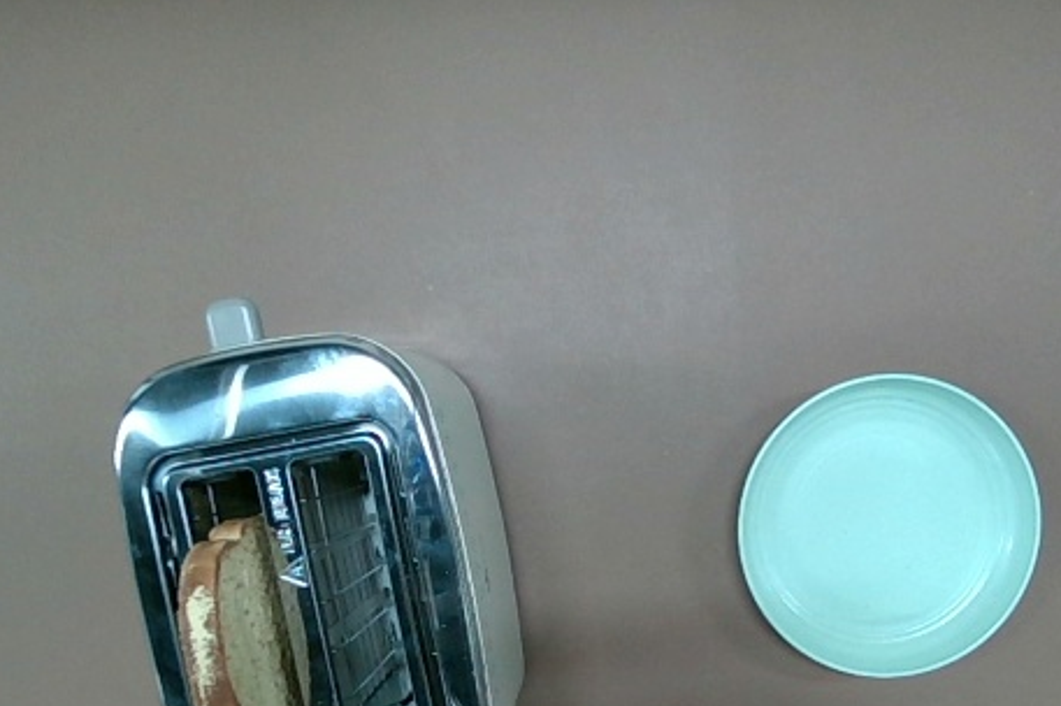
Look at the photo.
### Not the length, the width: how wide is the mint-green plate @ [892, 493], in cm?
about 19.7 centimeters

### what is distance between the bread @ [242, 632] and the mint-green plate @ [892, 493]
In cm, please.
about 40.9 centimeters

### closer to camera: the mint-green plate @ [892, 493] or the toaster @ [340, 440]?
the toaster

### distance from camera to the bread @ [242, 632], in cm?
about 39.3 centimeters

